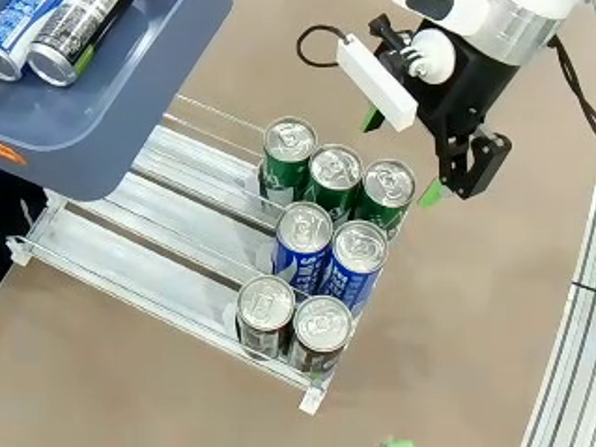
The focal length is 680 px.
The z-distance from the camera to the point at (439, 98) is 50.6 cm.
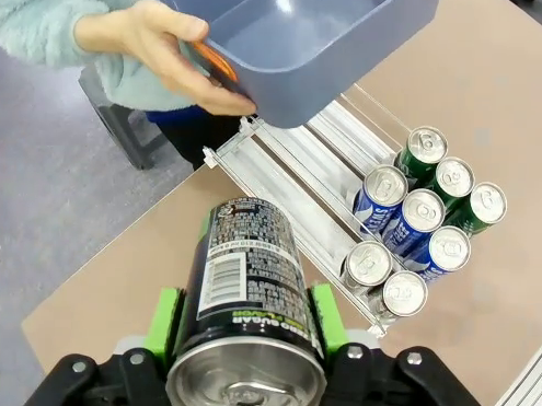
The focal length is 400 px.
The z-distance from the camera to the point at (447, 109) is 62.6 cm.
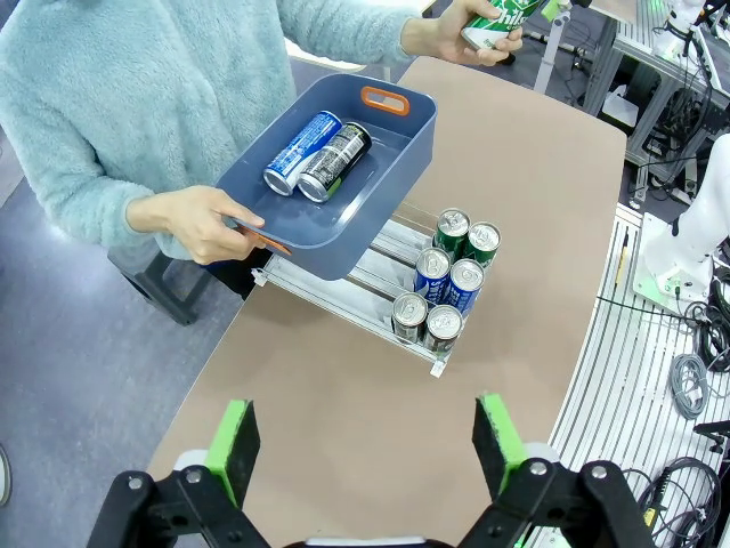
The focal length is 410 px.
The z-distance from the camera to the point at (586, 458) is 70.4 cm.
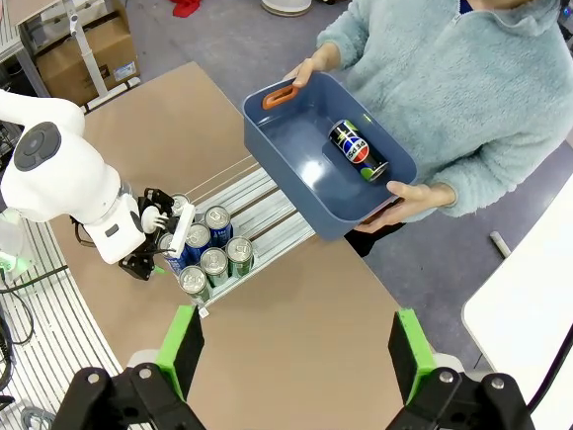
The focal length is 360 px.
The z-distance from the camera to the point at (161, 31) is 225.4 cm.
